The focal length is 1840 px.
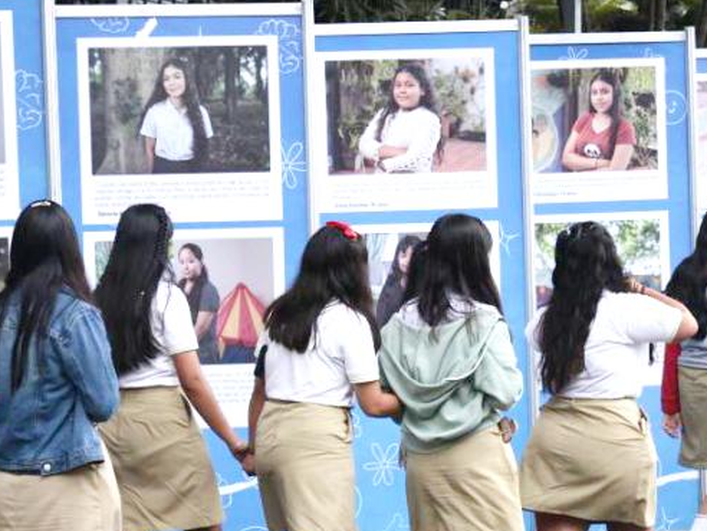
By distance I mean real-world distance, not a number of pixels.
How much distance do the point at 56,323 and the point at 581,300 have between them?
2.21 meters

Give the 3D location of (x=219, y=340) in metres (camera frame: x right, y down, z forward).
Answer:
(-0.60, 0.34, 8.29)

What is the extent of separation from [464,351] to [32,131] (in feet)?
6.90

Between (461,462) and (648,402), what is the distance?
13.2ft

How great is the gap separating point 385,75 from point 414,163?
443mm

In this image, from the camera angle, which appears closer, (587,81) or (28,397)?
(28,397)

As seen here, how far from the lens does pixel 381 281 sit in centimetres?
898

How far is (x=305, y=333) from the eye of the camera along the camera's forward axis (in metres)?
6.39

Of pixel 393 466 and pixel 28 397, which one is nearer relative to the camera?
pixel 28 397

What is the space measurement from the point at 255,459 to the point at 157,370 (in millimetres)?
537

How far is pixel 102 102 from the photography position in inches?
322

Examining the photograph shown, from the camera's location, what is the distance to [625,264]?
10192 millimetres

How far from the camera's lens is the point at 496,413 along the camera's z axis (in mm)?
6568

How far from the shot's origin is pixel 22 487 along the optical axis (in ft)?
18.4

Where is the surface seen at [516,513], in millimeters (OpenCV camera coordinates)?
(584, 884, 6558)

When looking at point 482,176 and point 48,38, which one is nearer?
point 48,38

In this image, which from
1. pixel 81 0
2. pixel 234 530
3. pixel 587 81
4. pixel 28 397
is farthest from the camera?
pixel 81 0

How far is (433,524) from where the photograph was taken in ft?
21.5

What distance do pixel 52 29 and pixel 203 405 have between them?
172 centimetres

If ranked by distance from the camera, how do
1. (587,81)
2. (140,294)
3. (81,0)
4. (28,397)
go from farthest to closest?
(81,0), (587,81), (140,294), (28,397)

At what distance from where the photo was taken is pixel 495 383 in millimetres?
6451

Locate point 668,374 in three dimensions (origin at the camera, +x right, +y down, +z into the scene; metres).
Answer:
(1.53, 0.53, 8.91)

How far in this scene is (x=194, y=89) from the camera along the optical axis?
26.9 ft
